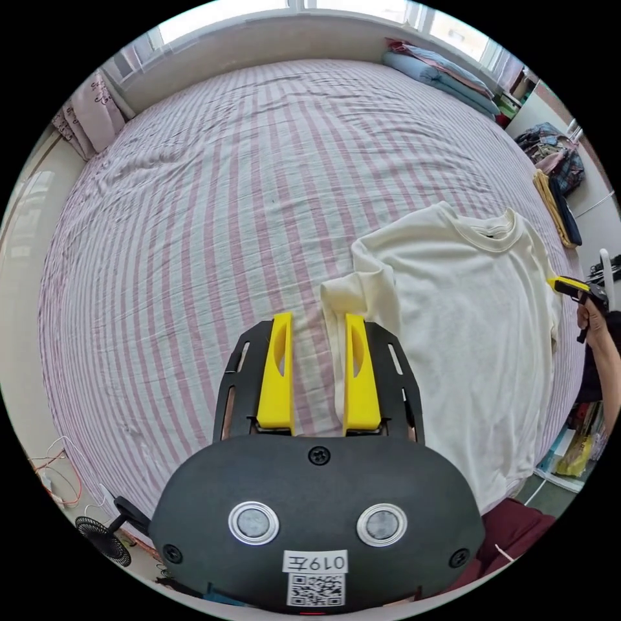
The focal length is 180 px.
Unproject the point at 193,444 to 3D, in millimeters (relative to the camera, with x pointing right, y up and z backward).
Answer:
(-185, -199, -197)

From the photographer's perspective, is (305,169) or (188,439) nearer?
(188,439)

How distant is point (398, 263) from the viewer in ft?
0.750

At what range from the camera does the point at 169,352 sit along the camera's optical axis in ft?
0.694

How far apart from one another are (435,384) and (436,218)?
10.04 inches

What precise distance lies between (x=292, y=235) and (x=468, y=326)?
0.295 m

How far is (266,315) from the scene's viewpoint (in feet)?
0.734

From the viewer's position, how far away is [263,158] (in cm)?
24.7

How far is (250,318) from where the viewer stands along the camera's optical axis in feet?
0.730

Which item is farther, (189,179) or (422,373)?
(189,179)

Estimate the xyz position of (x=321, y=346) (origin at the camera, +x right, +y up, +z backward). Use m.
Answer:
(0.009, -0.039, -0.219)

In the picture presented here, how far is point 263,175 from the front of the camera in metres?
0.243

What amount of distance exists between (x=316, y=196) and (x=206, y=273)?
0.196m

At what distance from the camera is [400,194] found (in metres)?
0.247

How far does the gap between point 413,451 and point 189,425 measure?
0.293 meters

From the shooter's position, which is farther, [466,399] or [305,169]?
[305,169]

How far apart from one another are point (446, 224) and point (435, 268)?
0.290 feet

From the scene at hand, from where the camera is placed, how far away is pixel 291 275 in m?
0.229

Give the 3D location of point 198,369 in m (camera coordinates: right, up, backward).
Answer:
(-0.157, -0.075, -0.212)

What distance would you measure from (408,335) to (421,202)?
0.231 metres

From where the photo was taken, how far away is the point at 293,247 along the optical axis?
23.2cm
